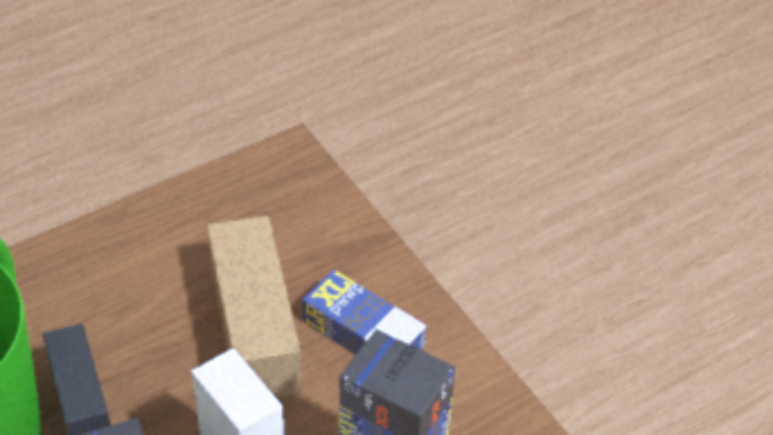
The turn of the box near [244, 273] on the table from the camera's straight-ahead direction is 14 deg.
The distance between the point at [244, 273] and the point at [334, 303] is 4.8 centimeters.
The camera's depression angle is 48 deg.
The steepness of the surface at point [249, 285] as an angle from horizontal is 0 deg.
